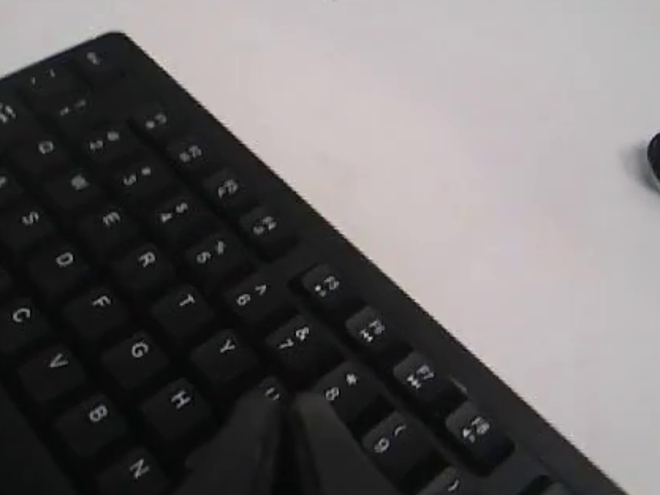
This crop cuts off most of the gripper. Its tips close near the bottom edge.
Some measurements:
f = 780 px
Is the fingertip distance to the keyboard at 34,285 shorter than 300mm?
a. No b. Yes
b

